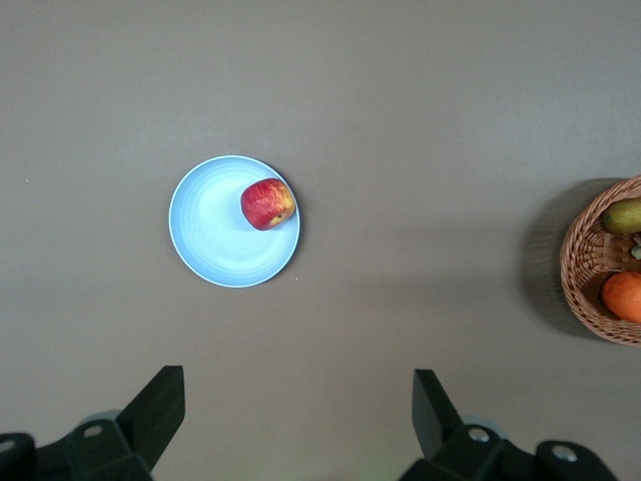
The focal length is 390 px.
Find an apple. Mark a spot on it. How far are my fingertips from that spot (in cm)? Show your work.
Where the fingertips would meet: pixel (299, 391), depth ≈ 16.4 cm
Apple: pixel (267, 204), depth ≈ 52.7 cm
Forward = object depth − fingertip depth = 52.7 − 16.4 = 36.3 cm
Right of the fingertips ≈ -6.5 cm
Down from the fingertips ≈ -11.6 cm
Distance = √(forward² + right² + down²) = √(36.3² + (-6.5)² + (-11.6)²) = 38.7 cm
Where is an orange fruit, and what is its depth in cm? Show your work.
Location: (622, 288)
Edges: (620, 273), (620, 317)
Size in pixels = 317 − 273 = 44 px
True size ≈ 6.1 cm
Distance from the camera = focal length × true size / size in pixels = 390 × 6.1 / 44 = 54.1 cm
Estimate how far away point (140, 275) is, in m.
0.62
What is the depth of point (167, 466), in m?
0.68
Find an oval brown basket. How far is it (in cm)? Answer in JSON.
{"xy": [595, 253], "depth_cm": 55.8}
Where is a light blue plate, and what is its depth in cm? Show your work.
Location: (232, 255)
Edges: (234, 155), (234, 287)
Size in pixels = 287 − 155 = 132 px
True size ≈ 19.8 cm
Distance from the camera = focal length × true size / size in pixels = 390 × 19.8 / 132 = 58.5 cm
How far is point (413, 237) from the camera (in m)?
0.60
